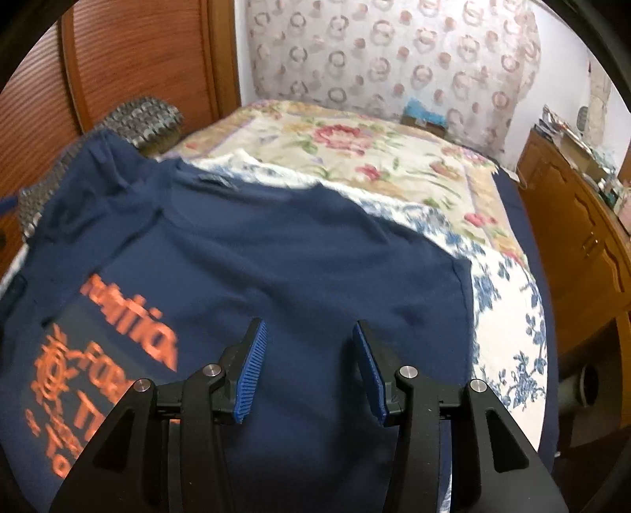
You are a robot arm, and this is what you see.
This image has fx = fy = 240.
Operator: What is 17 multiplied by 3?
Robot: 17 multiplied by 3 is 51.
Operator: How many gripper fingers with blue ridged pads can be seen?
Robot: Two
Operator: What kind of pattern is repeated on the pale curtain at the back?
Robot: Rings and dots
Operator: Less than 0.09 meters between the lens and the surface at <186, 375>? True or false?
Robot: false
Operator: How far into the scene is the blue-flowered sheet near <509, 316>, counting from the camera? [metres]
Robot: 0.144 meters
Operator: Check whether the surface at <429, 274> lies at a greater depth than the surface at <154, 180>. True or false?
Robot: false
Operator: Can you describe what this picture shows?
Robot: A robot gripper is held over a navy shirt with orange lettering, spread on a bed with floral bedding, with wooden furniture around it.
